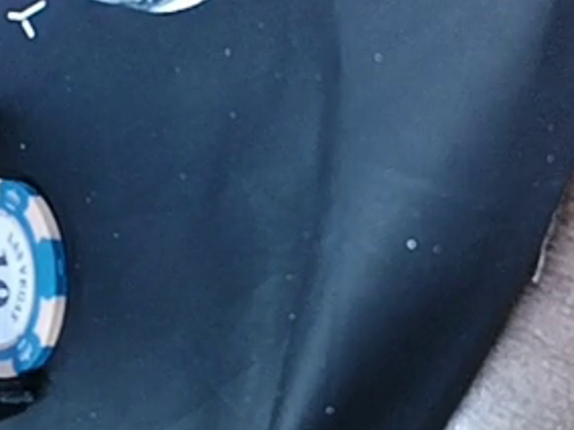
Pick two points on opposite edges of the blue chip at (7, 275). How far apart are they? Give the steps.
Physical size ≈ 3.9 cm
Edges: (7, 181), (7, 378)
Size in pixels = 378 - 181 = 197 px
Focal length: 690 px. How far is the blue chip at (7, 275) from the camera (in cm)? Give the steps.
Depth = focal length * physical size / size in pixels = 690 * 3.9 / 197 = 13.7 cm
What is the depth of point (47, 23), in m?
0.13
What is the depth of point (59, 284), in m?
0.12
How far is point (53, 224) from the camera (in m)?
0.12
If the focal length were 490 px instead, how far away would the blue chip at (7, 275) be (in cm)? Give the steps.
Depth = focal length * physical size / size in pixels = 490 * 3.9 / 197 = 9.7 cm
